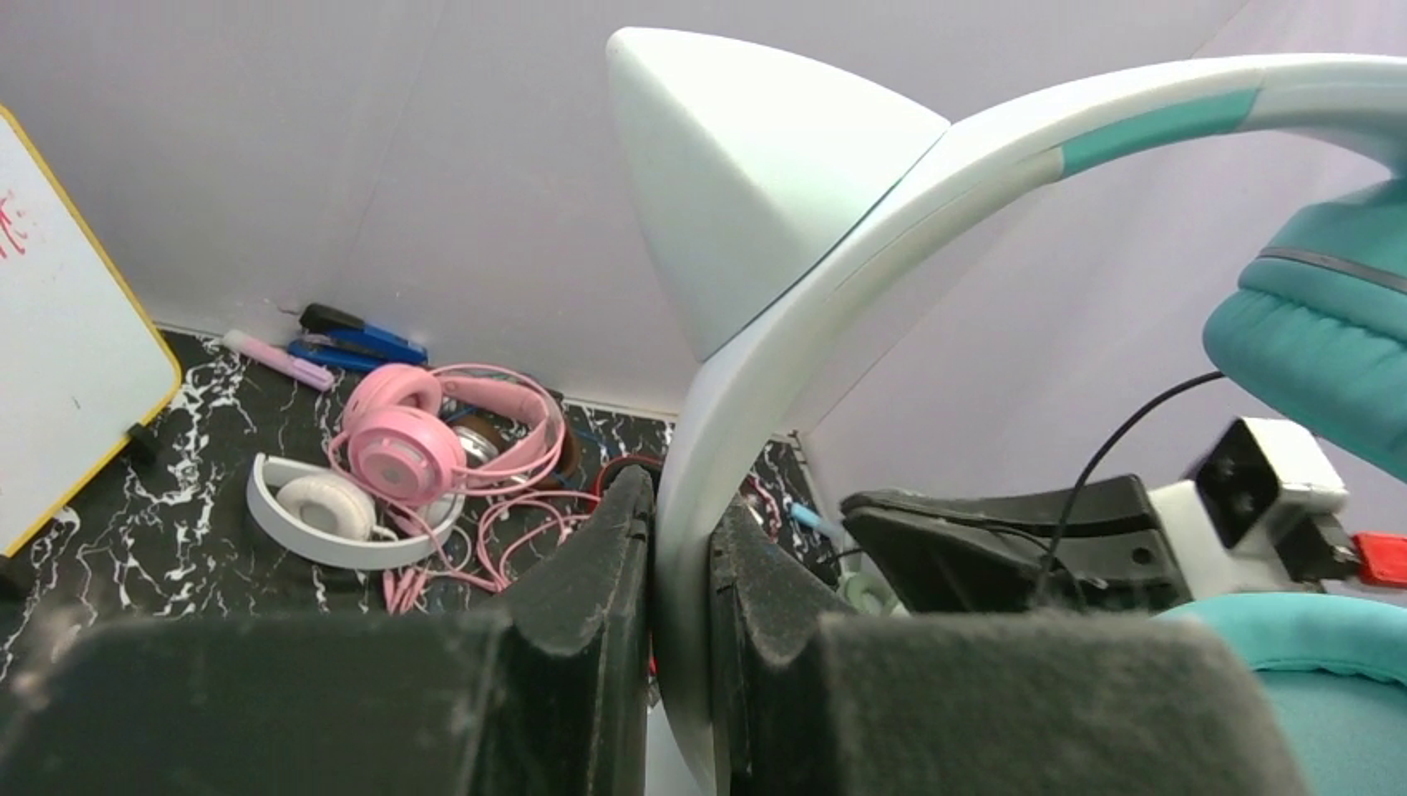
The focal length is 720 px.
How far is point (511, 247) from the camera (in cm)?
83.4
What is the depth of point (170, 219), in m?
0.697
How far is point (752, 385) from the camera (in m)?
0.102
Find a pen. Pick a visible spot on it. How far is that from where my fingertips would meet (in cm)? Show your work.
Where the fingertips would meet: pixel (679, 490), depth ≈ 14.9 cm
Pen: pixel (241, 344), depth ≈ 77.9 cm
Forward = object depth - fingertip depth = 77.9 - 14.9 = 63.0 cm
Right of the fingertips ≈ -48.9 cm
Down from the fingertips ≈ -8.4 cm
Distance = √(forward² + right² + down²) = √(63.0² + (-48.9)² + (-8.4)²) = 80.2 cm
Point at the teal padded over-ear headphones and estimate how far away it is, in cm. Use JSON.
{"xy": [1306, 330], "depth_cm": 10.5}
